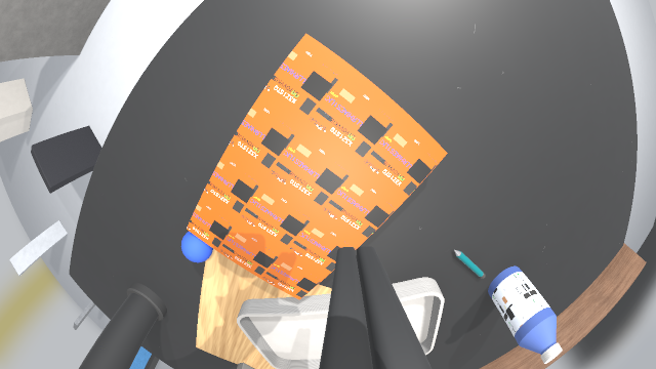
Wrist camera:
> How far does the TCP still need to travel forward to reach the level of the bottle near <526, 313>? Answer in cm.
5.2 cm.
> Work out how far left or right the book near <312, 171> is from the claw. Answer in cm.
2.4 cm left.
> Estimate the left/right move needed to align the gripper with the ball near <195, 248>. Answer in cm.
15.6 cm left.
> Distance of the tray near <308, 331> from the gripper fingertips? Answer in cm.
31.2 cm.
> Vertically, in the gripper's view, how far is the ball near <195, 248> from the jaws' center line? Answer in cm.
8.9 cm down.
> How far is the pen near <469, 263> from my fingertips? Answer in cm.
25.8 cm.
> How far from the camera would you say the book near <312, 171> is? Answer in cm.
19.7 cm.
